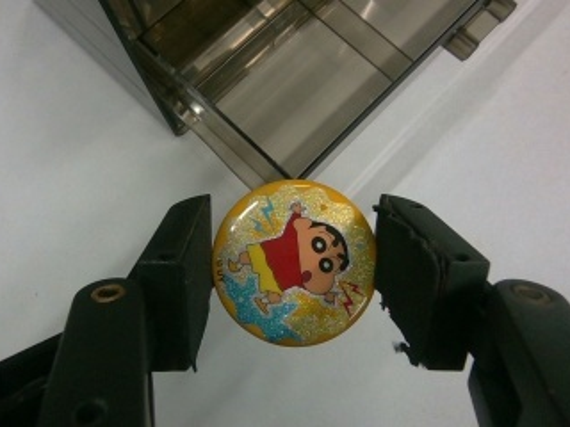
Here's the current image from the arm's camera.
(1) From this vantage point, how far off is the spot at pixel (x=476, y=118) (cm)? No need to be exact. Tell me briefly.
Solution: Maybe 21 cm.
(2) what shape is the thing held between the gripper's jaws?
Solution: it's round, like a disc.
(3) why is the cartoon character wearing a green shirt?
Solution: the character's shirt is actually red, not green.
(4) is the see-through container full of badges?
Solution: no, there aren't any badges visible in the container.
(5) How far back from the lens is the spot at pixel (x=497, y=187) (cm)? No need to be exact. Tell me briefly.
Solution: Looks like 20 cm.
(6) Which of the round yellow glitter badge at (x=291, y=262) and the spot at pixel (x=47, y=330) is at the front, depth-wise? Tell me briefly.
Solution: It's the round yellow glitter badge at (x=291, y=262).
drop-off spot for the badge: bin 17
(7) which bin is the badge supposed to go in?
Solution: it should go in bin 17.
